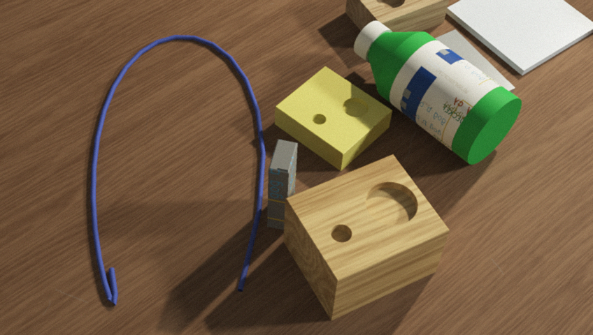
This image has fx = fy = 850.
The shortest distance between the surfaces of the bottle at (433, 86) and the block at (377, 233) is 6 centimetres.
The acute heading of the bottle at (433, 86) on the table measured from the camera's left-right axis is 47 degrees.
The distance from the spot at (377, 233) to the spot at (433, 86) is 13 centimetres.
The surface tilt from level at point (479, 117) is 36 degrees.
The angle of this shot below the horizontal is 53 degrees.
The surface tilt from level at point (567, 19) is 0 degrees.
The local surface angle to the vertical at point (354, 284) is 0 degrees.
